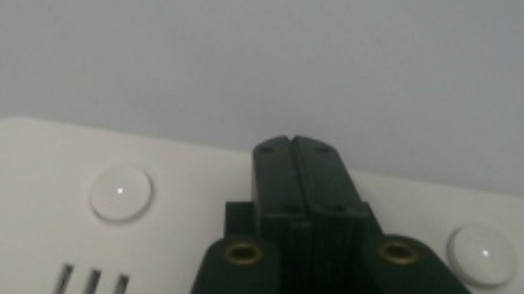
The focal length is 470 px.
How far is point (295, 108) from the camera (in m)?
0.16
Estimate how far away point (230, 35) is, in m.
0.17
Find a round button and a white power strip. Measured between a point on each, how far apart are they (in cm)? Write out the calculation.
Round button: pixel (123, 187), depth ≈ 10.9 cm
White power strip: pixel (65, 224), depth ≈ 10.6 cm
Gap across the image ≈ 1.5 cm
Depth gap = 10.9 − 10.6 = 0.3 cm
Distance = √(gap across the image² + depth gap²) = √(1.5² + 0.3²) = 1.5 cm
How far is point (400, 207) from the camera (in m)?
0.11
